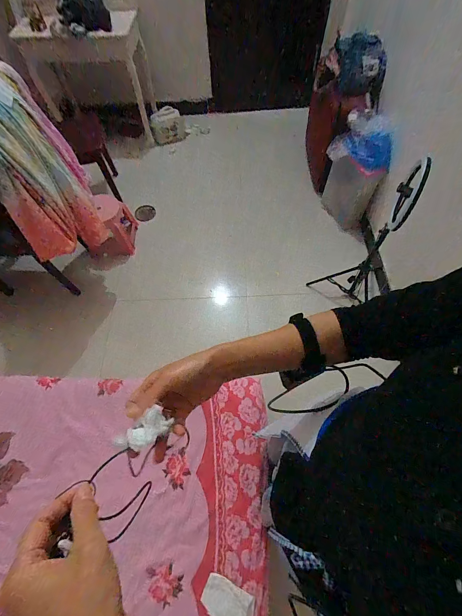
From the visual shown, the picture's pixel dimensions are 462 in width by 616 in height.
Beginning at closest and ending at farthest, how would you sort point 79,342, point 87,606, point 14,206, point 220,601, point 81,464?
point 87,606, point 220,601, point 81,464, point 14,206, point 79,342

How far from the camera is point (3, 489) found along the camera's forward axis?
888mm

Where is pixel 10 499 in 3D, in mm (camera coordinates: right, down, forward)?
(-710, 620, 872)

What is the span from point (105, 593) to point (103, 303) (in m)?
1.920

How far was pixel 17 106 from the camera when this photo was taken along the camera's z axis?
115.6cm

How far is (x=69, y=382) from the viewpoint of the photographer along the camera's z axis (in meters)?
1.034

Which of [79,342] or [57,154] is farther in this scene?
[79,342]

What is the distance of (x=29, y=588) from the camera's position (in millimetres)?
190

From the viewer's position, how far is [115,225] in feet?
5.909

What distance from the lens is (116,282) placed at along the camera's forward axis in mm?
1999

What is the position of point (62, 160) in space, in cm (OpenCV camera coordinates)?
(-74.8, -64.4, 133.1)

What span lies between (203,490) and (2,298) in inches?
61.60

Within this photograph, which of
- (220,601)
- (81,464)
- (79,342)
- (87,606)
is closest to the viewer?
(87,606)

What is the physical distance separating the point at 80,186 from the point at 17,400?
1.018m

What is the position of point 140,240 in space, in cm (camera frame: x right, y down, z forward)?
(-63.5, -45.3, 204.7)

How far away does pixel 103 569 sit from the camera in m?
0.204

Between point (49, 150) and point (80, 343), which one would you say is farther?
point (80, 343)

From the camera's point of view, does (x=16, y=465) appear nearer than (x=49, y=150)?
Yes

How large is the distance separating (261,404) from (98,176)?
1829 mm

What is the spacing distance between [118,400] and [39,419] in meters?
0.285

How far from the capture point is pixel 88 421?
0.976 meters

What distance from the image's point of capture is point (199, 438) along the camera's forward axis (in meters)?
0.912
